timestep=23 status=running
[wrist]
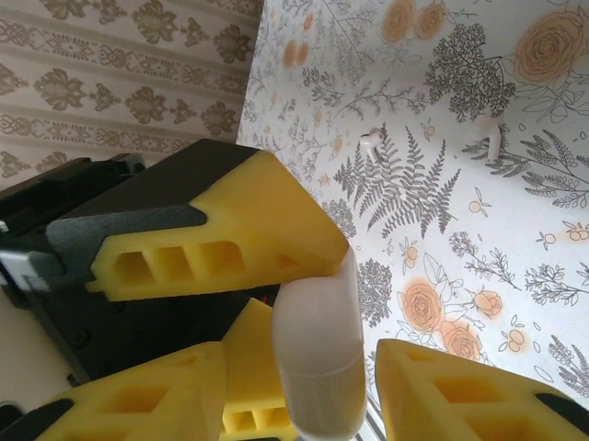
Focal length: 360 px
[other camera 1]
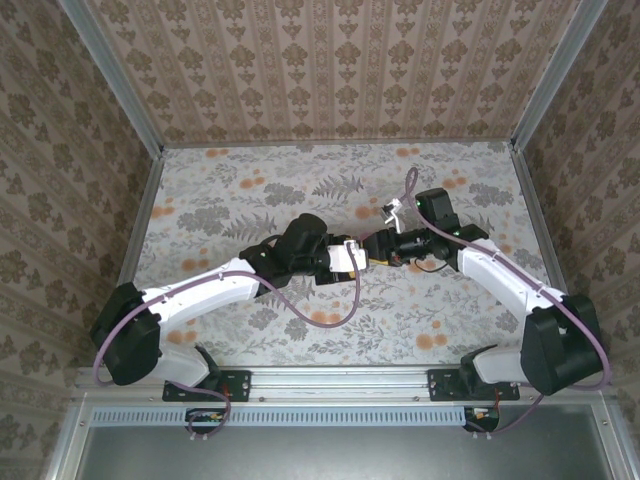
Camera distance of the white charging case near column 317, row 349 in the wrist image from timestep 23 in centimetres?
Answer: 8 centimeters
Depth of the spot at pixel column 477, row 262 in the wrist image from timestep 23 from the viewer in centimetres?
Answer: 25 centimeters
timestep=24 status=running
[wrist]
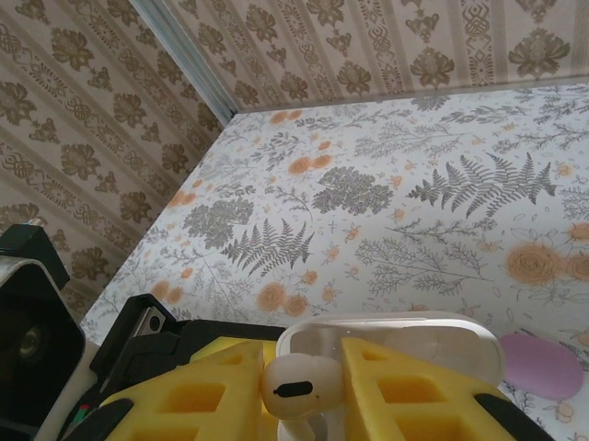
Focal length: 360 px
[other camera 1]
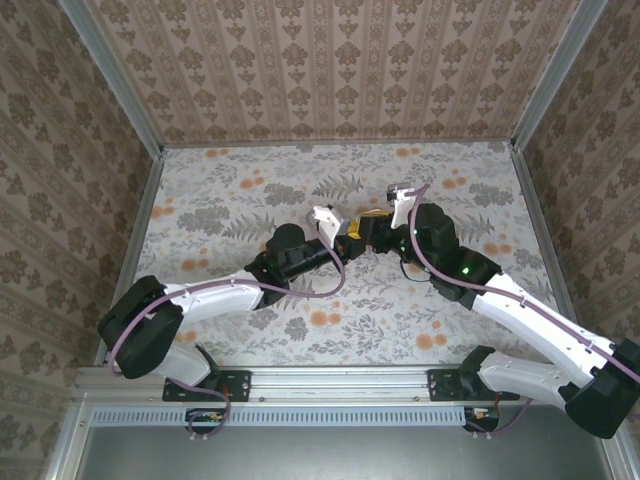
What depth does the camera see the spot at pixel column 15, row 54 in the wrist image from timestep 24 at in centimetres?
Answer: 57 centimeters
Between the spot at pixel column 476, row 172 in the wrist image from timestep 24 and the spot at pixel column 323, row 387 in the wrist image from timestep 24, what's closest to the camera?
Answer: the spot at pixel column 323, row 387 in the wrist image from timestep 24
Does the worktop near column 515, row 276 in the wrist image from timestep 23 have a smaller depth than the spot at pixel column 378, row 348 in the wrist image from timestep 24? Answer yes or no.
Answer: no
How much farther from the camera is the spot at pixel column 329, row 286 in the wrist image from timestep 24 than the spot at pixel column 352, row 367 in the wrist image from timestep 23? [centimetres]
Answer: 35 centimeters
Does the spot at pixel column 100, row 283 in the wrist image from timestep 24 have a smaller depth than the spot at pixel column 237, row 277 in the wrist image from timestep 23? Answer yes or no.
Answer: no
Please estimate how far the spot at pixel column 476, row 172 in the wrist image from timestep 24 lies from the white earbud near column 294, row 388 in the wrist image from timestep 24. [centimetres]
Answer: 43 centimeters
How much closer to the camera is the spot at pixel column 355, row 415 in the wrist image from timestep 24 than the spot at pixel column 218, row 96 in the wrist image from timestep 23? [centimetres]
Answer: 64 centimeters
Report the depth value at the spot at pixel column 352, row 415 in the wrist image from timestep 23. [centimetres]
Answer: 9 centimeters
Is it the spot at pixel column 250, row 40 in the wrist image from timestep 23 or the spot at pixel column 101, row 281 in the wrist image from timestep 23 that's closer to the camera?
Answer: the spot at pixel column 101, row 281 in the wrist image from timestep 23
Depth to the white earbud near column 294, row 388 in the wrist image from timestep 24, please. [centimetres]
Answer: 8 centimeters
